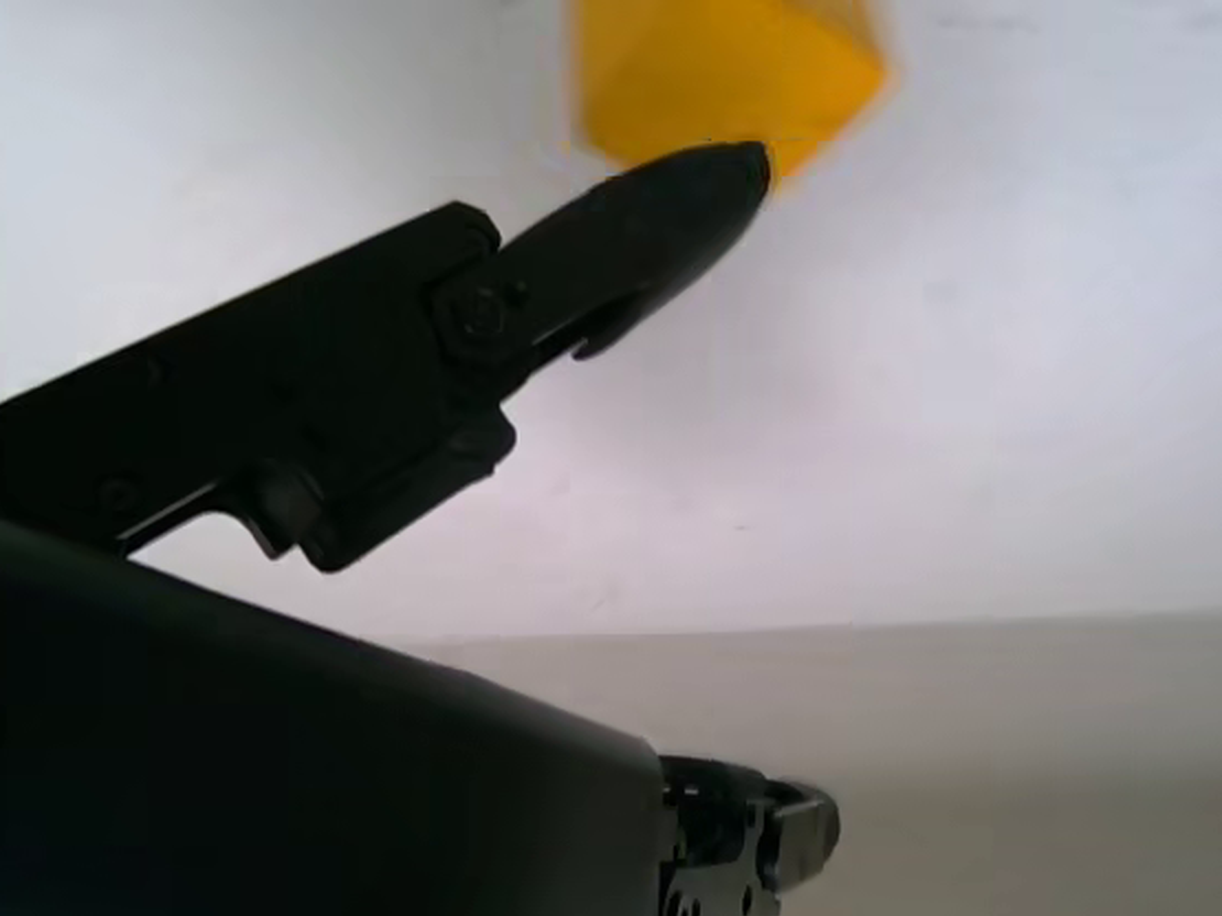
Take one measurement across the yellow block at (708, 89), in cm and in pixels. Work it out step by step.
Actual span ≈ 5.8 cm
Edges: (580, 89), (877, 89)
Apparent span = 877 - 580 = 297 px
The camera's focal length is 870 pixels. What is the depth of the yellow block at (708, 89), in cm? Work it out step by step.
Depth = focal length · actual span / apparent span = 870 · 5.8 / 297 = 17.0 cm
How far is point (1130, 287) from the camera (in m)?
0.301
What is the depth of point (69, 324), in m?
0.317
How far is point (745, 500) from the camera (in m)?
0.459
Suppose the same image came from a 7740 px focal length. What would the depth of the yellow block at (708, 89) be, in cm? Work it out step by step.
Depth = focal length · actual span / apparent span = 7740 · 5.8 / 297 = 151.2 cm
